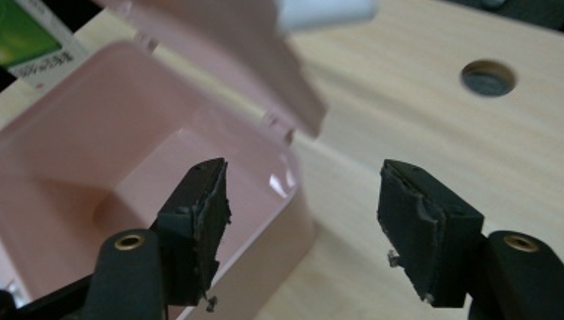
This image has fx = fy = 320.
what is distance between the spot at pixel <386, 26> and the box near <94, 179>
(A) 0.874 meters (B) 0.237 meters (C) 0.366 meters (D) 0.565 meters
(C)
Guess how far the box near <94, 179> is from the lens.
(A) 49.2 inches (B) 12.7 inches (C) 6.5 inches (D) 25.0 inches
(B)
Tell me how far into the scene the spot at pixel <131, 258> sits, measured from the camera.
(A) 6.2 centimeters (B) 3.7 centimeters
(A)
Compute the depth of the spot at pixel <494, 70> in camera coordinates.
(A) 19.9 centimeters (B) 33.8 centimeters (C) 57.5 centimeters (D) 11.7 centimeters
(B)
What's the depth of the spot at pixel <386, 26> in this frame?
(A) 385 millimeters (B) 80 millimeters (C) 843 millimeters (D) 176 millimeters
(A)
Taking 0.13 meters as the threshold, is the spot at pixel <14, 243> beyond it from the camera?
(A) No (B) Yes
(B)
